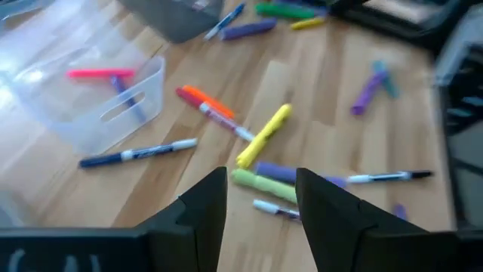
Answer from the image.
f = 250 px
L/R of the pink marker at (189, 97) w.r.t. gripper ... left
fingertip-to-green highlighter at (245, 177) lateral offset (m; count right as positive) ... -0.008
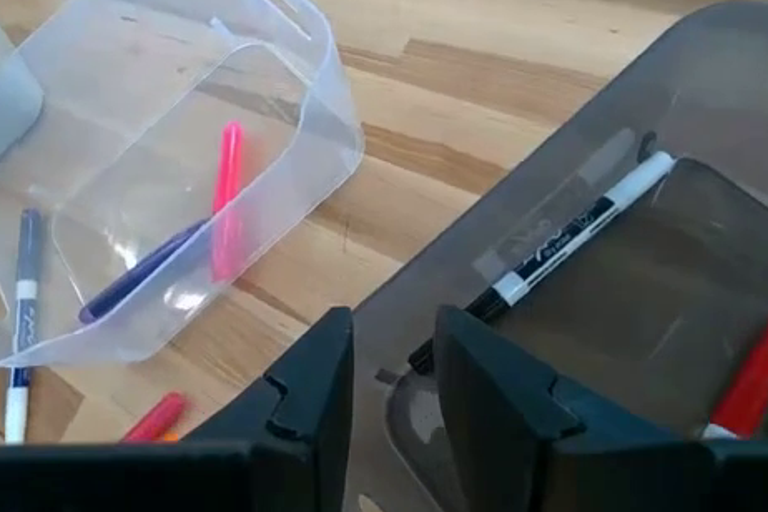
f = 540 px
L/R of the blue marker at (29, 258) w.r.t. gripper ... left
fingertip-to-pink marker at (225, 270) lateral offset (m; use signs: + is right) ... -0.070
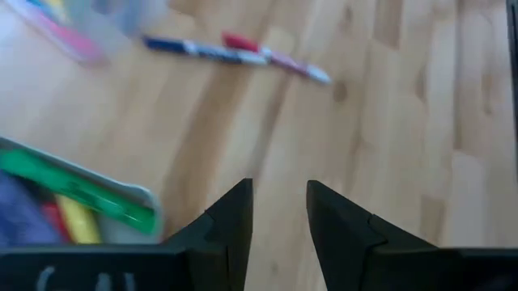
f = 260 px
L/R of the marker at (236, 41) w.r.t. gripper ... left
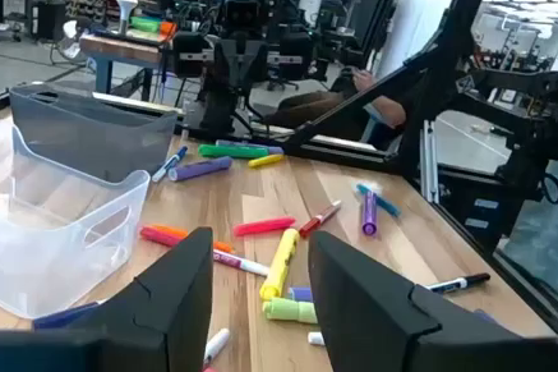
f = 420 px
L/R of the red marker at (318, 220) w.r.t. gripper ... right
